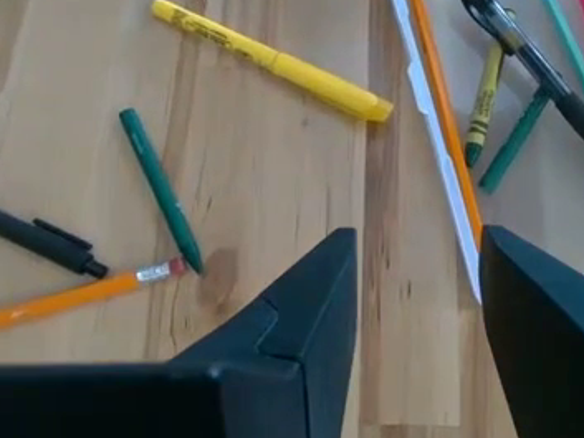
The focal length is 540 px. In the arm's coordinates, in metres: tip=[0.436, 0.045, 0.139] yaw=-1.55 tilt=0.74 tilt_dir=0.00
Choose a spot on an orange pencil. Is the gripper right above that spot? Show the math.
Orange pencil: pixel (437, 88)
Going straight down, the gripper lands at: (382, 314)
Offset right in the image ≈ 0.028 m
Offset up in the image ≈ 0.110 m
Image right, in the arm's axes = (cos(yaw), sin(yaw)) = (cos(-1.55), sin(-1.55)) = (0.021, -1.000)
Image up, in the arm's axes = (-sin(yaw), cos(yaw)) = (1.000, 0.021)
Move = offset right × image right + offset up × image up = 0.028 × (0.021, -1.000) + 0.110 × (1.000, 0.021) = (0.111, -0.026) m
New position = tip + move = (0.436, 0.045) + (0.111, -0.026) = (0.547, 0.019) m
Distance to move = √(0.111² + (-0.026)²) = 0.114 m
Lined up (within 0.02 m)? 0.114 ≥ 0.02, so no
